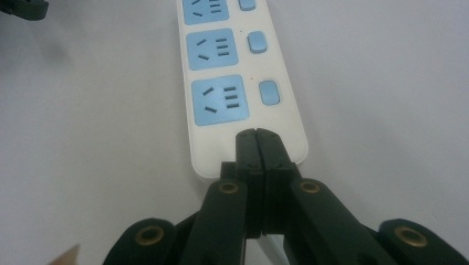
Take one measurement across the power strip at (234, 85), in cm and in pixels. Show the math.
Physical span ≈ 7.0 cm
Edge pixels: (185, 91), (288, 79)
Apparent span = √((288 − 185)² + (91 − 79)²) = 104 px
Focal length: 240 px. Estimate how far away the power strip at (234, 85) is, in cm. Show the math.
Distance = focal length × physical span ÷ apparent span = 240 × 7.0 ÷ 104 = 16.2 cm
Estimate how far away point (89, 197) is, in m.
0.16
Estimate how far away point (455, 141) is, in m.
0.17
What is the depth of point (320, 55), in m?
0.20
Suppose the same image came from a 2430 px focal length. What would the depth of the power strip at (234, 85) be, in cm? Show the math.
Distance = focal length × physical span ÷ apparent span = 2430 × 7.0 ÷ 104 = 163.6 cm
